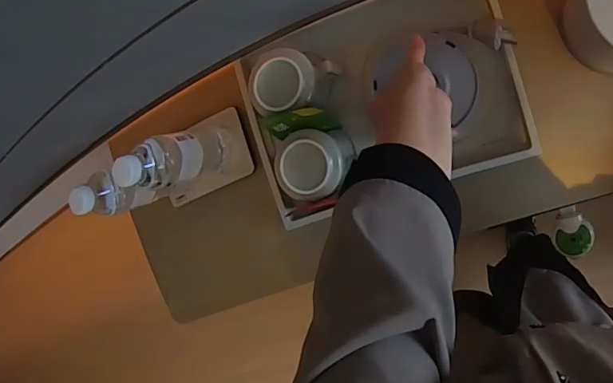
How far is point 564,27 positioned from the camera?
1.666ft

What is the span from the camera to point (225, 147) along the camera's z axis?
676mm

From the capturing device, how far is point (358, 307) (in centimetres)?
28.5

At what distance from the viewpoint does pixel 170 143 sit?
55.8 centimetres

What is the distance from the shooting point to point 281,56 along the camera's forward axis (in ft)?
1.907

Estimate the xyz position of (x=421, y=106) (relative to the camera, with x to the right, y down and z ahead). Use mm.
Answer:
(100, -77, 427)

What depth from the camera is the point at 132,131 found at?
0.766 m

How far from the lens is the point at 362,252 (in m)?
0.308

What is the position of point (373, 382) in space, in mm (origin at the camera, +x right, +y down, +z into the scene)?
(32, 98, 238)

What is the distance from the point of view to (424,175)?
376mm

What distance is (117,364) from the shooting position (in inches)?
74.01
